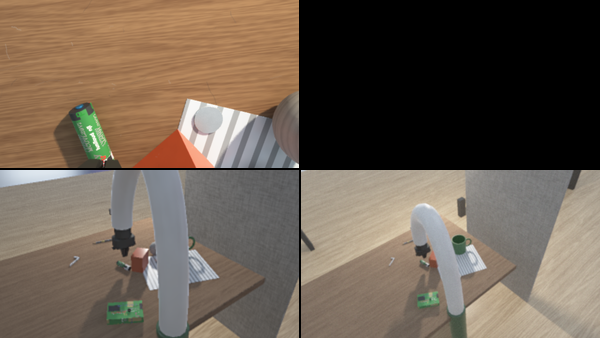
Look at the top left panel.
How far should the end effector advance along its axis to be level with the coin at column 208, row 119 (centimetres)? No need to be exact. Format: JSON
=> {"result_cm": 4}
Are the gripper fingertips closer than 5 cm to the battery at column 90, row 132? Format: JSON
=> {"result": true}
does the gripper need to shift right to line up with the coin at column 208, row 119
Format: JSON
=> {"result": true}
